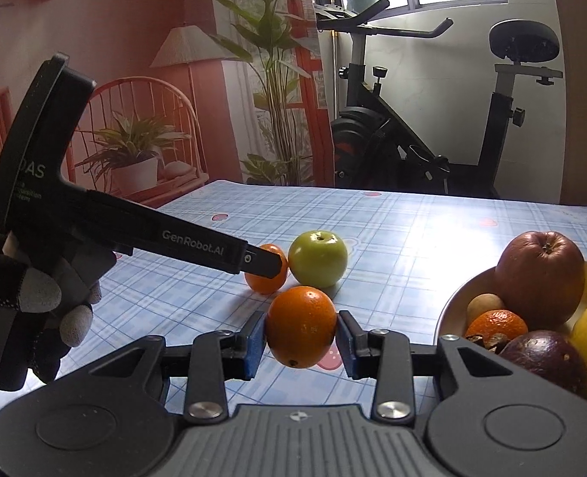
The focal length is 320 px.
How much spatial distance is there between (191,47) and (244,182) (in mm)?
475

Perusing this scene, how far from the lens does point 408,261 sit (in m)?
0.28

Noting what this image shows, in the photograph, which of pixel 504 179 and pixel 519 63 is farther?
pixel 504 179

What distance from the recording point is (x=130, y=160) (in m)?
0.81

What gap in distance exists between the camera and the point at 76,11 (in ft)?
1.86

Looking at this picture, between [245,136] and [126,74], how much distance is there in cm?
43.2

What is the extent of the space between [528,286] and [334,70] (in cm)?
153.2

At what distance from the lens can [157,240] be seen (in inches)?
5.51

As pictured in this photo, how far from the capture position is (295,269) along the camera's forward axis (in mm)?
248

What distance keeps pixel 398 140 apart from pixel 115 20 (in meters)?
1.00

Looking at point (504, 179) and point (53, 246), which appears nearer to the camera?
point (53, 246)

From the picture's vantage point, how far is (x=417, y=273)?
10.14 inches

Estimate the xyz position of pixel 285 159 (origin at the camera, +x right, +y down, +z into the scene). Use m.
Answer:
(-0.027, -0.276, 1.105)

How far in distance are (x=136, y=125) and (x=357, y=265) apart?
0.80 meters

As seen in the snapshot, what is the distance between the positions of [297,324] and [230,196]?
45.0 centimetres

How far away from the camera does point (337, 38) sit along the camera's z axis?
1398mm

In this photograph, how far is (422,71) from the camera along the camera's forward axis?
3.752ft

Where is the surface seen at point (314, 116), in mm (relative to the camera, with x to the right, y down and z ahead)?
(77, -445, 1117)

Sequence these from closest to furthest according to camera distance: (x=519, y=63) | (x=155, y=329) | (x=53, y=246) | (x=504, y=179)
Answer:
(x=53, y=246) → (x=155, y=329) → (x=519, y=63) → (x=504, y=179)

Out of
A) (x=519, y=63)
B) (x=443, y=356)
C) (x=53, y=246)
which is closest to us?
(x=443, y=356)

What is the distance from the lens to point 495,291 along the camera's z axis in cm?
17.7

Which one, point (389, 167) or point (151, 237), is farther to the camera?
point (389, 167)

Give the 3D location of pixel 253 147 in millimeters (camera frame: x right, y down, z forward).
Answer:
(-131, -301, 1027)
